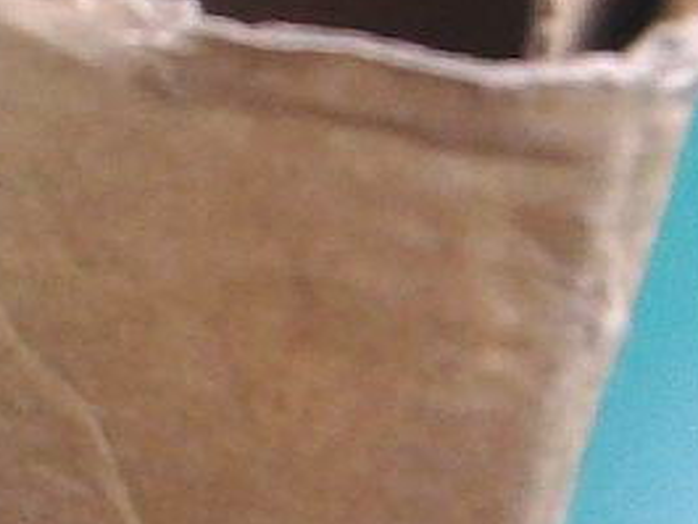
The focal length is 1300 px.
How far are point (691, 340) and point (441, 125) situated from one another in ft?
0.81

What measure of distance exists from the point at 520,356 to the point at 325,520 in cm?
2.1

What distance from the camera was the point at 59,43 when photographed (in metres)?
0.08

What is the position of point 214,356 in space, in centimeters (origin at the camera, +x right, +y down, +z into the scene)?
(-1.0, 0.7, 9.3)

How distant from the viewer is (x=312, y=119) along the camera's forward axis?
0.268 feet

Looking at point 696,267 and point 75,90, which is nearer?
point 75,90

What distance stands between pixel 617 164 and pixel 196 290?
0.03 m

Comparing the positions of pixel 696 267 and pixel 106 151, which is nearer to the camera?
pixel 106 151

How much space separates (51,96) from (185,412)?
2.6cm

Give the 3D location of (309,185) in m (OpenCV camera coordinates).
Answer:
(-0.003, -0.005, 0.084)

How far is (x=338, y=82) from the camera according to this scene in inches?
3.16

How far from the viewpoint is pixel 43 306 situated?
0.09 meters

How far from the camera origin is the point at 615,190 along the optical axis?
80mm

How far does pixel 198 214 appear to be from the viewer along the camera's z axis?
3.42 inches

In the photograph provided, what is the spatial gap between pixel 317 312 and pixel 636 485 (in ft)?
0.70

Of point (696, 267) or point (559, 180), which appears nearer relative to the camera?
point (559, 180)

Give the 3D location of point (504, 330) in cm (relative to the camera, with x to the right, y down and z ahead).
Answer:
(1.0, 0.4, 8.6)

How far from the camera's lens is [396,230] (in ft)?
0.28

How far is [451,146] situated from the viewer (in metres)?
0.08

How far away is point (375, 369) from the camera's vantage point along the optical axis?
3.54 inches
